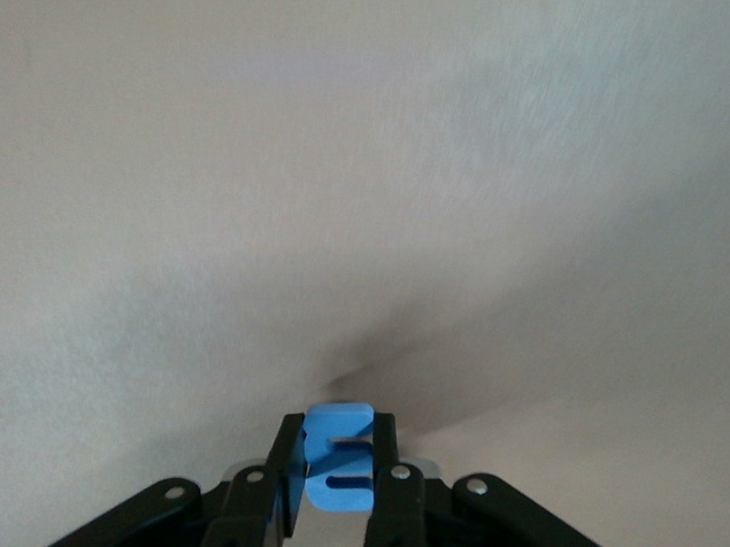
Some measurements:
Distance of the blue letter seen at [339, 456] relative to the spot at pixel [408, 72]? Answer: Just about 13.5cm.
Distance of the spot at pixel [662, 349] relative to the spot at pixel [252, 431]? Answer: Just about 16.0cm.
Distance of the spot at pixel [659, 499] relative to the spot at pixel [489, 337]? Answer: Just about 9.4cm.
Distance of the spot at pixel [233, 351] relative to the spot at pixel [2, 356]? Answer: Just about 9.5cm.
Distance from camera: which is greater, the blue letter seen at [339, 456] or the spot at pixel [252, 431]? Answer: The farther one is the spot at pixel [252, 431].
